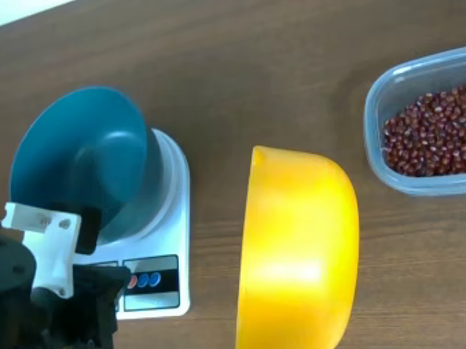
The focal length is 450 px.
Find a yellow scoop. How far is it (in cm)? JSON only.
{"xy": [300, 217], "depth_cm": 10.1}
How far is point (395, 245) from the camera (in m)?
0.41
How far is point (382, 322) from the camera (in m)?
0.40
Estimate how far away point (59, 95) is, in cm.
62.4
